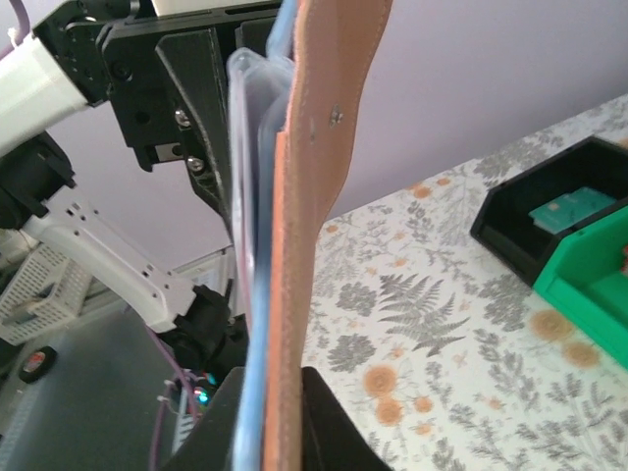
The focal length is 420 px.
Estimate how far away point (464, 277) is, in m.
0.548
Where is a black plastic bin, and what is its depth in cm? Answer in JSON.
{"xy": [598, 166], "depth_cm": 51.1}
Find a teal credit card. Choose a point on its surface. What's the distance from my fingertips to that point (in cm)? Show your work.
Where the fingertips would meet: pixel (280, 389), depth ≈ 9.5 cm
Teal credit card: pixel (556, 215), depth ≈ 52.6 cm
Forward = object depth - fingertip depth = 52.6 - 9.5 = 43.1 cm
Right of the fingertips ≈ 35.7 cm
Down from the fingertips ≈ -6.4 cm
Distance = √(forward² + right² + down²) = √(43.1² + 35.7² + (-6.4)²) = 56.3 cm
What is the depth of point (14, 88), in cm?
31.0
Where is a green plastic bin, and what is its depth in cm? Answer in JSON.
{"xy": [595, 259], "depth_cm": 43.9}
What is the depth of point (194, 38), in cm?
14.3
